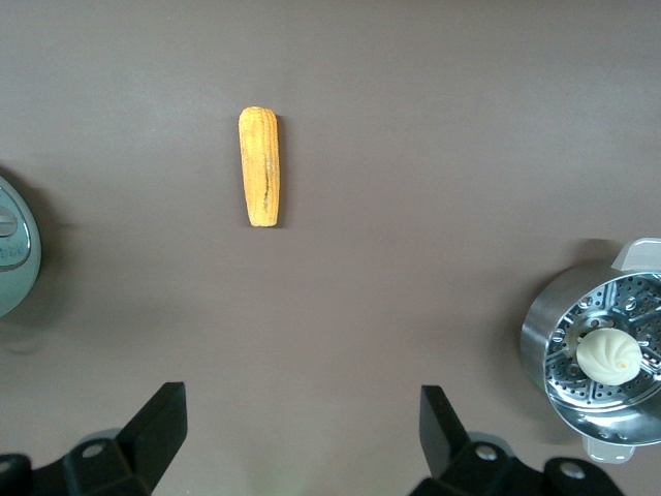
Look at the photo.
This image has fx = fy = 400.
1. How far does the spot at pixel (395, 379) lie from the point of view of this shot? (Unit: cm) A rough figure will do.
61
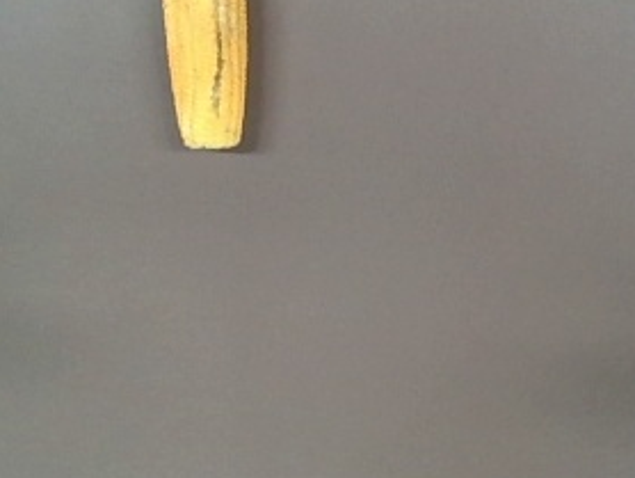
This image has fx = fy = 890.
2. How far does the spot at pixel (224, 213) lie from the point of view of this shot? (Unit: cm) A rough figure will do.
59
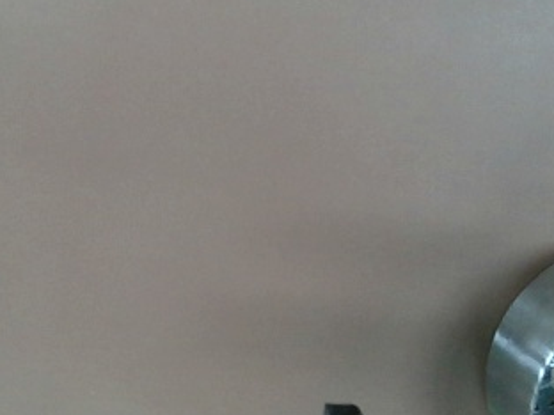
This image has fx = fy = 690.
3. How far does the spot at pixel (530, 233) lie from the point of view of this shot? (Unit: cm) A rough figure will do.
60
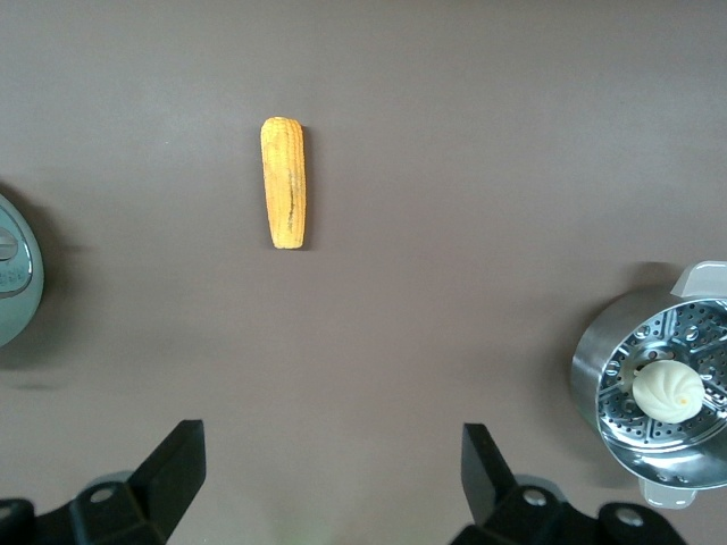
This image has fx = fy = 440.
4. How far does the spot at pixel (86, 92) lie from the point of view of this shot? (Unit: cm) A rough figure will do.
55
